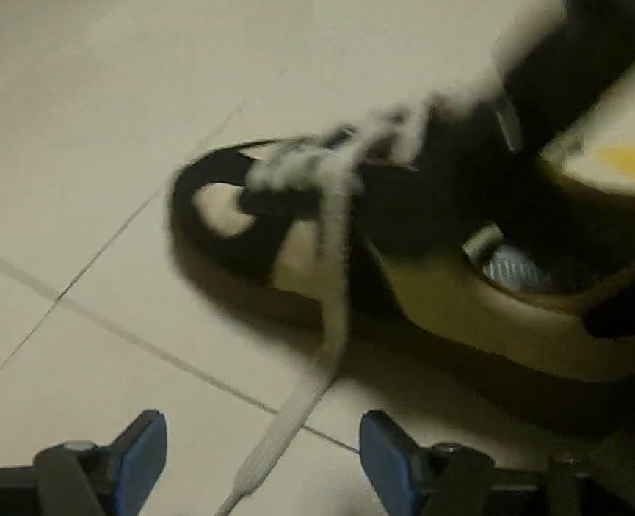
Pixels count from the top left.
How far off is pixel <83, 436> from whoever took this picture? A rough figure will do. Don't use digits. Twenty-three centimetres.
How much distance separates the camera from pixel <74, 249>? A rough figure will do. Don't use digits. Thirty-one centimetres.
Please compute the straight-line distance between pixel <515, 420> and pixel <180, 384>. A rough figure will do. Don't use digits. Fifteen centimetres.
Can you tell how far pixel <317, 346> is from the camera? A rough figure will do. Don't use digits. Twenty-five centimetres.
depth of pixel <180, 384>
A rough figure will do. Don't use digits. Twenty-four centimetres.
